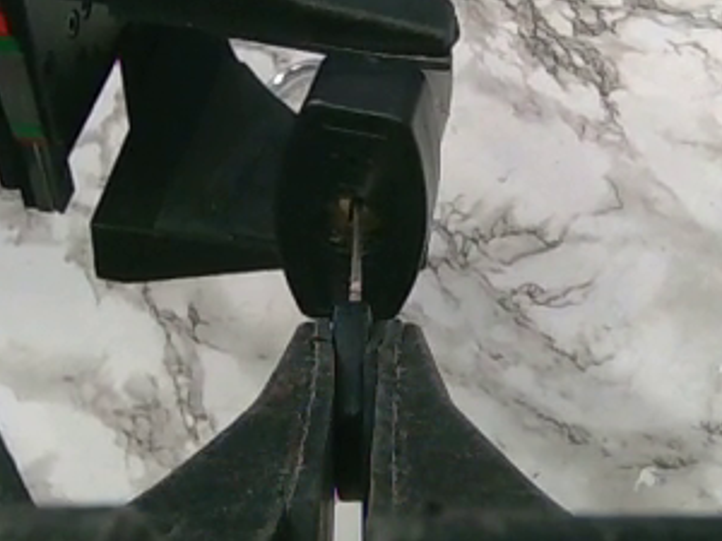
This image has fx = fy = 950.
**Determine the additional camera distance of the spot at pixel (x=590, y=301) over the spot at pixel (x=335, y=147). No need to be exact.**
17 cm

**How much farther into the scene does the spot at pixel (x=246, y=191) lie than the spot at pixel (x=326, y=220)? No need to be exact.**
5 cm

**what depth is the spot at pixel (x=564, y=436) at
No need to be exact.**
32 cm

**What's the spatial distance between the spot at pixel (x=63, y=405) and the spot at pixel (x=335, y=147)? No need to be exact.**
31 cm

**Give me the depth of the spot at pixel (x=379, y=371). No need to be exact.**
12 cm

**What distance is the spot at pixel (x=63, y=405) from the camera at? No need to be exact.**
43 cm

